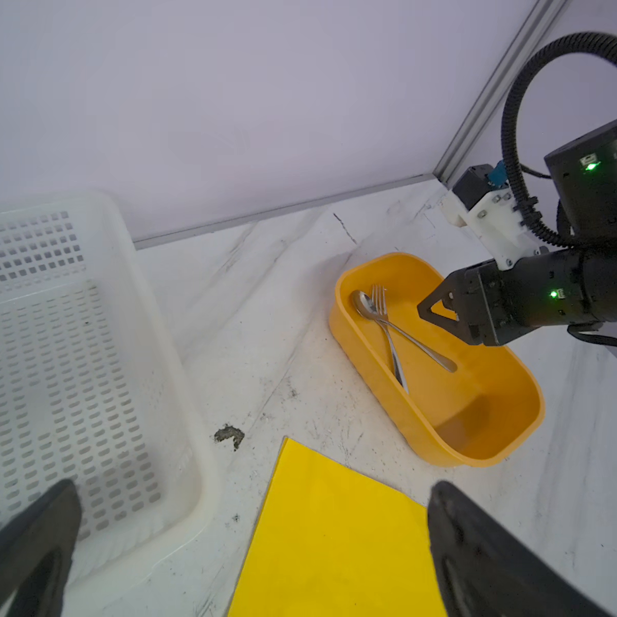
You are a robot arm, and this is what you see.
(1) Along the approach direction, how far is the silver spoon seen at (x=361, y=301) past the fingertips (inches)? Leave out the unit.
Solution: 14.6
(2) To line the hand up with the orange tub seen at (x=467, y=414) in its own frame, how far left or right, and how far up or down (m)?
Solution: right: 0.264; down: 0.220
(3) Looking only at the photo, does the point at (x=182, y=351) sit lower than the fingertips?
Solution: no
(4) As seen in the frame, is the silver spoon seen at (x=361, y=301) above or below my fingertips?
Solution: above
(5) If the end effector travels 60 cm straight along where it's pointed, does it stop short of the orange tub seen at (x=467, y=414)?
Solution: no
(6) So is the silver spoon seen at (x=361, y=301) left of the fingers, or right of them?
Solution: right
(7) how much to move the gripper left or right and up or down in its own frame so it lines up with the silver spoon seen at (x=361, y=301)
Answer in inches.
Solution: right: 5.9; down: 4.9
